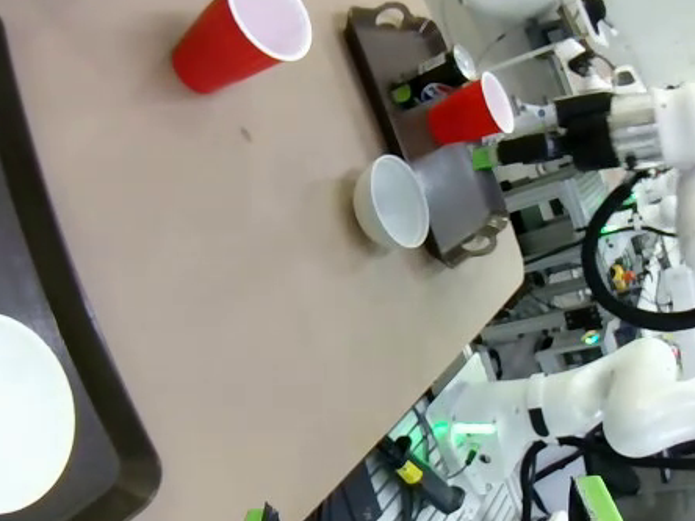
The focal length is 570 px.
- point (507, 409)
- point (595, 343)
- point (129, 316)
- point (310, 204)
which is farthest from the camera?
point (595, 343)

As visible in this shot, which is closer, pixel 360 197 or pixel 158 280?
pixel 158 280

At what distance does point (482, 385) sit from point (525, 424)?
4.79 inches

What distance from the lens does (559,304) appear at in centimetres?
292.5

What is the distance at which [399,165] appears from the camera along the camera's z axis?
2.308 ft

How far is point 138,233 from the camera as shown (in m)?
0.470

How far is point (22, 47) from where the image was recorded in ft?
1.277

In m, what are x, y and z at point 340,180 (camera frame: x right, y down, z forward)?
(-0.010, -0.102, 0.719)

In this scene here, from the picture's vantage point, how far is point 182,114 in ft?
1.758

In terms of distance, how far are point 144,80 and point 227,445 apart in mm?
349

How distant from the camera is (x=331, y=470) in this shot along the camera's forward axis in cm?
58.9

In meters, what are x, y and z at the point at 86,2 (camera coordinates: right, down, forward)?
(-0.242, -0.240, 0.451)

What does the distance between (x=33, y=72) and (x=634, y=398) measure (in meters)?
0.926

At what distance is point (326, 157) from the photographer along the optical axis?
707mm

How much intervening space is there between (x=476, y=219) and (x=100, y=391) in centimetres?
69.0

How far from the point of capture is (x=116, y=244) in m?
0.448

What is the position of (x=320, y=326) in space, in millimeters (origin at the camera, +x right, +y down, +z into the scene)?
(-31, 72, 623)

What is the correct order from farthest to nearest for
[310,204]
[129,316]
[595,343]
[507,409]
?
[595,343] → [507,409] → [310,204] → [129,316]

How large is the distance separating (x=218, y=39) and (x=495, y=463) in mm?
888

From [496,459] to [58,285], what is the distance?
2.871 ft

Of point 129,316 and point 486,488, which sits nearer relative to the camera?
point 129,316

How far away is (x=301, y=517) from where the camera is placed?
1.756 feet
